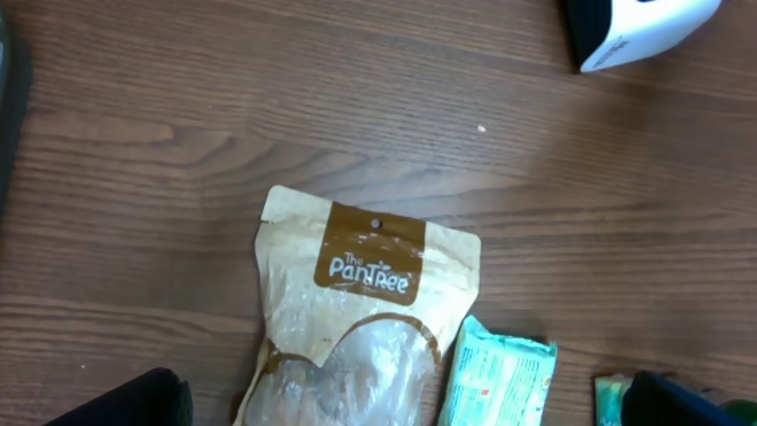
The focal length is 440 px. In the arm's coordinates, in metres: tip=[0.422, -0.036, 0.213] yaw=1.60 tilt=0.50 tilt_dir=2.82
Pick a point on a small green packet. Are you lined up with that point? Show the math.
Small green packet: pixel (610, 386)
Spot straight below the gripper: (337, 297)
Gap right in the image ≈ 0.211 m
Gap up in the image ≈ -0.074 m
Image right, in the arm's axes = (cos(yaw), sin(yaw)) = (cos(1.60), sin(1.60)) = (-0.029, 1.000)
Image up, in the arm's axes = (-sin(yaw), cos(yaw)) = (-1.000, -0.029)
Move = gap right × image right + gap up × image up = 0.211 × (-0.029, 1.000) + (-0.074) × (-1.000, -0.029) = (0.068, 0.213) m
Target = tip + move = (0.422, -0.036) + (0.068, 0.213) = (0.490, 0.177) m
Length of the move = √(0.068² + 0.213²) = 0.224 m
Lined up (within 0.02 m)? 0.224 ≥ 0.02, so no
